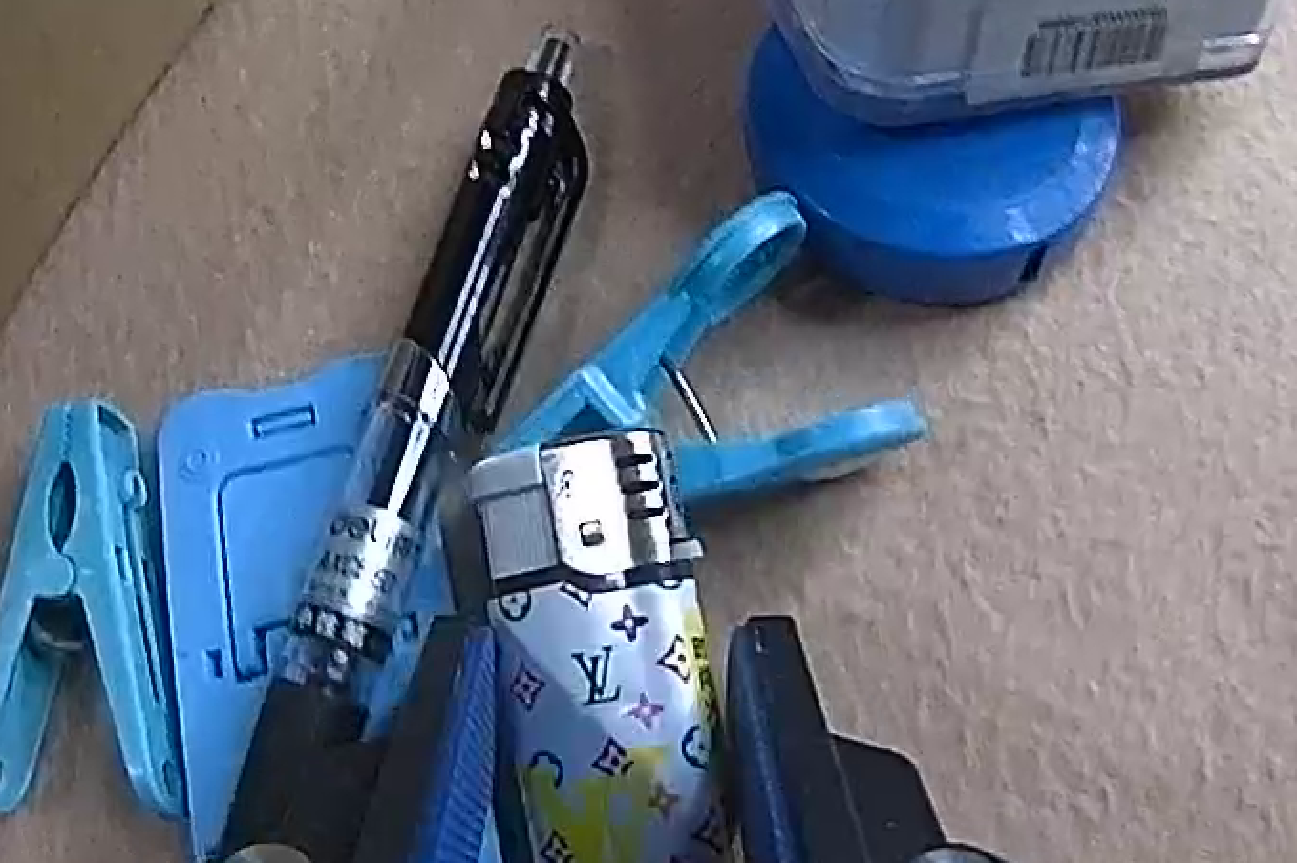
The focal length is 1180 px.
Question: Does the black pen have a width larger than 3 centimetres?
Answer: no

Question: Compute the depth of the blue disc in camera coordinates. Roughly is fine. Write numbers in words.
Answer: fourteen centimetres

